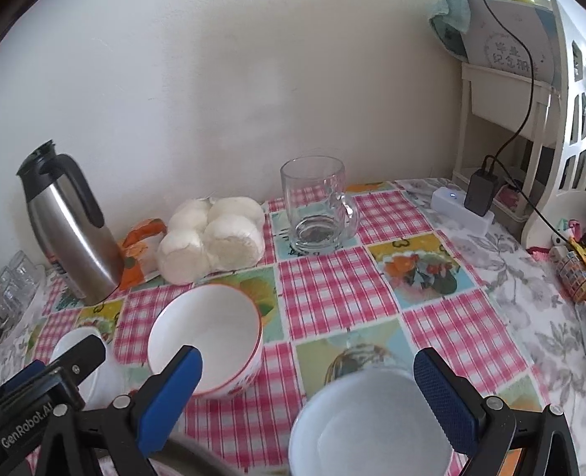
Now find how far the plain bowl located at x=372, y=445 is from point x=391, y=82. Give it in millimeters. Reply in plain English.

The Euclidean distance from point x=391, y=82 to the plain bowl located at x=372, y=445 measures 567 mm.

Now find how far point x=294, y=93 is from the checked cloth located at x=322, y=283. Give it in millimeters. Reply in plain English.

The Euclidean distance from the checked cloth located at x=322, y=283 to point x=294, y=93 measures 344 mm.

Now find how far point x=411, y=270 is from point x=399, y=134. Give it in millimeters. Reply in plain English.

The Euclidean distance from point x=399, y=134 to point x=411, y=270 measures 334 mm.

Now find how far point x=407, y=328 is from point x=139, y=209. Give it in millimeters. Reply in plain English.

The Euclidean distance from point x=139, y=209 to point x=407, y=328 measures 540 mm.

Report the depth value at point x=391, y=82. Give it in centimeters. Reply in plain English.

Point x=391, y=82 is at a depth of 42.0 cm.

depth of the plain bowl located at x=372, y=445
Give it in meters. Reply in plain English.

From where the picture was taken, the plain bowl located at x=372, y=445 is about 0.137 m away.

